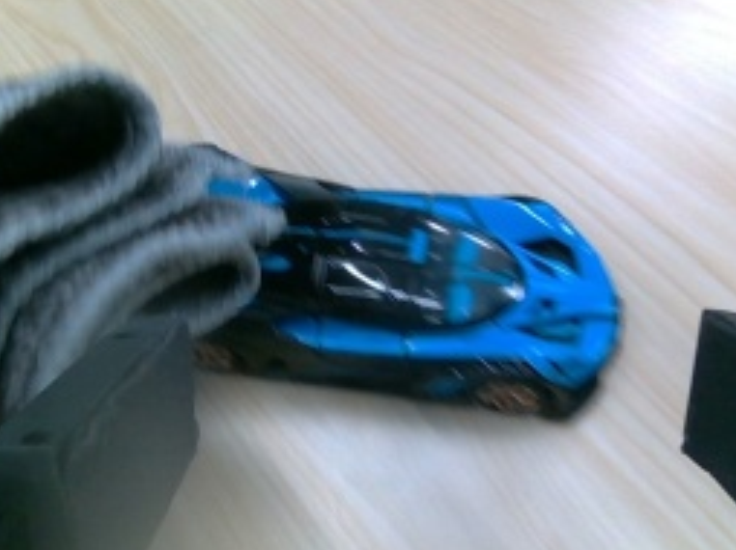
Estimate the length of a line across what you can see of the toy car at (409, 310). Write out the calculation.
Actual span ≈ 6.5 cm
Endpoints: (400, 393), (422, 194)
Apparent span = √((422 - 400)² + (393 - 194)²) = 200 px
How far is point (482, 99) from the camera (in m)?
0.269
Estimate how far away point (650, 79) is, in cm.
27.4
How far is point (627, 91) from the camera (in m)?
0.269
